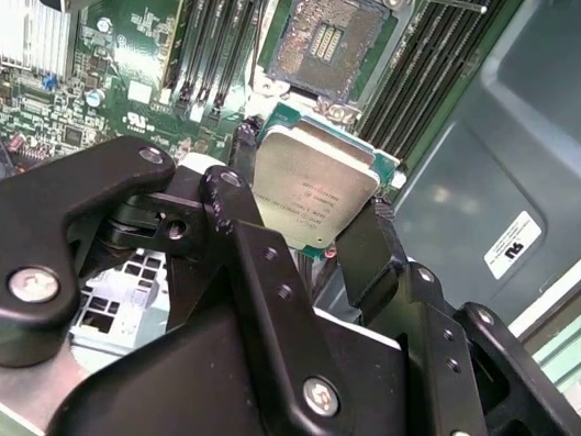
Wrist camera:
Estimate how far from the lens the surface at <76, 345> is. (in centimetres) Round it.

28 centimetres

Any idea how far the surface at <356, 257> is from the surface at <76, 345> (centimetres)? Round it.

22 centimetres

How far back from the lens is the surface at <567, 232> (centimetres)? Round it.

17 centimetres

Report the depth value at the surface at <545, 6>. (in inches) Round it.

9 inches

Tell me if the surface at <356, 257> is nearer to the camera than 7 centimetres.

no

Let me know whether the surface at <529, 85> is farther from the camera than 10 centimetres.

yes

